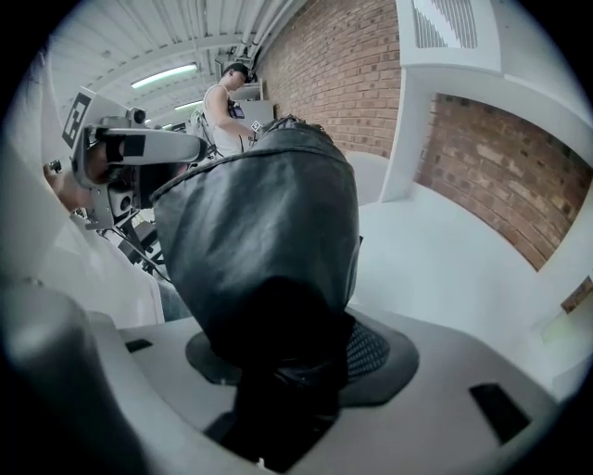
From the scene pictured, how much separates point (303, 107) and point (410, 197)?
1.372 metres

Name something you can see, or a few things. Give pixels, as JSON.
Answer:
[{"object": "umbrella", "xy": [265, 241]}]

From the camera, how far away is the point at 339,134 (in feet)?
3.022

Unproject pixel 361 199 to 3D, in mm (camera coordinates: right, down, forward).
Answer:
(390, -225, 833)

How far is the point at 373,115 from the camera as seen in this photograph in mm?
623

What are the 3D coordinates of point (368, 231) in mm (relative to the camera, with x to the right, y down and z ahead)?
(193, -12, 375)

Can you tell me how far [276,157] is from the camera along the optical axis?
0.066m

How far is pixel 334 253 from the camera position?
0.249ft

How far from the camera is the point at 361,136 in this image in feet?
2.514

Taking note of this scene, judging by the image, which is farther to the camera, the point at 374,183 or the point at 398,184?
the point at 374,183

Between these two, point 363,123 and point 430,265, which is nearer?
point 430,265

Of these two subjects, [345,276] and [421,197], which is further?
[421,197]

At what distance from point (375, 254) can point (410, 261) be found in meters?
0.092

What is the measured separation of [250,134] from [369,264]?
1109 mm

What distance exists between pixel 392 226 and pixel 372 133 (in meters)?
0.685

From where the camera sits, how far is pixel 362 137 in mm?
763

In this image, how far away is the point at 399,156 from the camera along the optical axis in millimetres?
409

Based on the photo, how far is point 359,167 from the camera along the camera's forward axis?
818 mm
